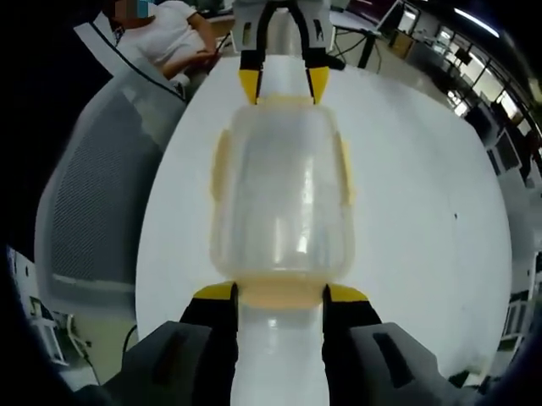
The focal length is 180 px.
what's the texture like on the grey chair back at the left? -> a fine mesh
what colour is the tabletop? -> the tabletop is white.
Distance from camera to the spot seen at (423, 211) minus distance to the container seen at (282, 203): what is it? Round it. Say it as you would aloud. -> six centimetres
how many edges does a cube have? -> a cube has twelve edges.
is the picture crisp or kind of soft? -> kind of soft and blurry
